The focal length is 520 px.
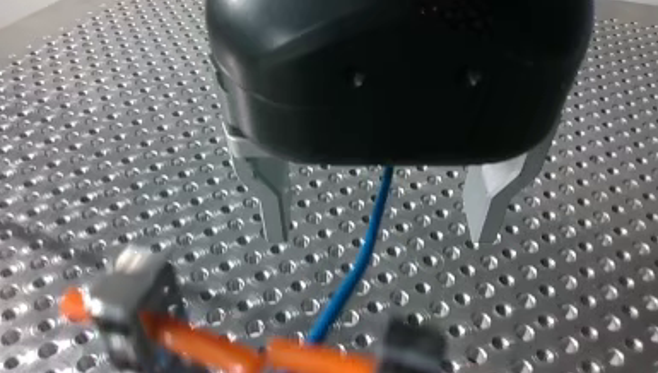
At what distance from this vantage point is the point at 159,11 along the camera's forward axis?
0.53 metres

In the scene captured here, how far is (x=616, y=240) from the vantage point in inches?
11.49

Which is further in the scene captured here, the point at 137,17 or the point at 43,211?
the point at 137,17

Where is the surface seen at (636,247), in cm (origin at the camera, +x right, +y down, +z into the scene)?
(17.5, 3.4, 29.1)

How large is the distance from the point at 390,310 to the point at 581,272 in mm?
109

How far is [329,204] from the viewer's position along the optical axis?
311 mm

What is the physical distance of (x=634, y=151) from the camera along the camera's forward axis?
358mm

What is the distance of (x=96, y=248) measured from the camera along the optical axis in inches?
11.15

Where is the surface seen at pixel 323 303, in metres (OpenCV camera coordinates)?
(-0.003, 0.058, 0.254)

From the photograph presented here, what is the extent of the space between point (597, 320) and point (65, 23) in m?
0.50

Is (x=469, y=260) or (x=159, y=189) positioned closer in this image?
(x=469, y=260)

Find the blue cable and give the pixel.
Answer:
(361, 262)

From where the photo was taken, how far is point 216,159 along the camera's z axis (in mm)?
342

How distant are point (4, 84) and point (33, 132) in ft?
0.26

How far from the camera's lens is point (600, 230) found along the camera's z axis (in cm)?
29.7

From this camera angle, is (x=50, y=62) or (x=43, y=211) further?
(x=50, y=62)

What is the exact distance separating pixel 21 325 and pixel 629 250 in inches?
12.34

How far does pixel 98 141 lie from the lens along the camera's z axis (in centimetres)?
35.7
